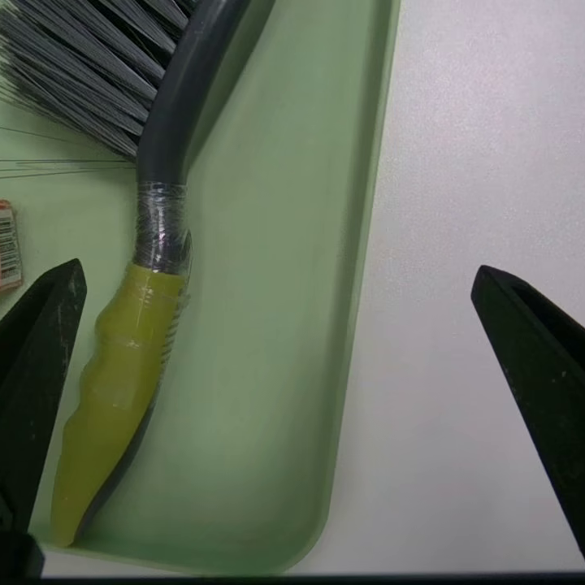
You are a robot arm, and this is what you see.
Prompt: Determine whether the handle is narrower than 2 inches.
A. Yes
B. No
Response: A.

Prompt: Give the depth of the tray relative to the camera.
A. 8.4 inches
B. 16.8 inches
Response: A.

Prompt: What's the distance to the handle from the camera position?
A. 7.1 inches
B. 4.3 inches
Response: A.

